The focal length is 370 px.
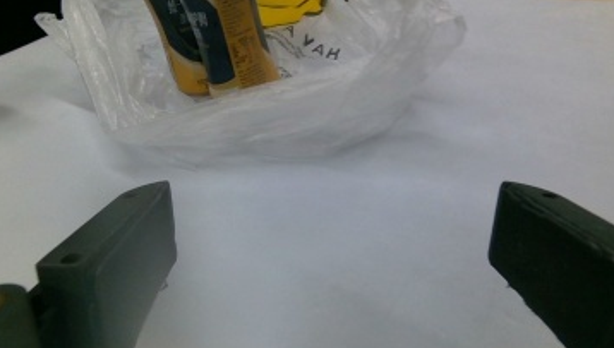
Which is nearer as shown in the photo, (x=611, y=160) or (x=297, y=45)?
(x=611, y=160)

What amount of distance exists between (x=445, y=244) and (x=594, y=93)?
0.553ft

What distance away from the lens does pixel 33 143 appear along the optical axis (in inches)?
12.45

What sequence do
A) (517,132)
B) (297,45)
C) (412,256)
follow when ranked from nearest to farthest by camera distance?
(412,256)
(517,132)
(297,45)

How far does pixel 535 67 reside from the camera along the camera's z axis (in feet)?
0.94

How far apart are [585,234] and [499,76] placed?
250 millimetres

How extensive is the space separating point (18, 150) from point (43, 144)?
2.3cm

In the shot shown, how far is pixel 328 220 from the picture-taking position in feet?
0.68

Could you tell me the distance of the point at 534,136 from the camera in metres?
0.23

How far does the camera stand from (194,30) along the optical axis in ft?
0.85

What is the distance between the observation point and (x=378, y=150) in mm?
244

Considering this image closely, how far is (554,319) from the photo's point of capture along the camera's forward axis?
0.08 metres

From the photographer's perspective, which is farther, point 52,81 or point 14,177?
point 52,81

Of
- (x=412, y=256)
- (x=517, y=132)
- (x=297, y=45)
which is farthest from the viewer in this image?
(x=297, y=45)

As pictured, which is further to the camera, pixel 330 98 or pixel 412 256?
pixel 330 98

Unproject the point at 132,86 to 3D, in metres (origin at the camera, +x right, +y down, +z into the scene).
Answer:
(-0.159, -0.080, 0.335)

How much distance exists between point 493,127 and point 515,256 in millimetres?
179

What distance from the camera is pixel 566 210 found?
0.08 metres

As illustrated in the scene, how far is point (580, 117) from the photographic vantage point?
24.0 centimetres

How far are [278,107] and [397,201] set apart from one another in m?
0.11

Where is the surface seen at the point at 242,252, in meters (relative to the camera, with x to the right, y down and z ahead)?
(-0.035, 0.043, 0.201)

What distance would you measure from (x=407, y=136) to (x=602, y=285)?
19.0 cm

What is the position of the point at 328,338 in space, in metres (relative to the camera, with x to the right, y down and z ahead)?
(0.009, 0.072, 0.162)
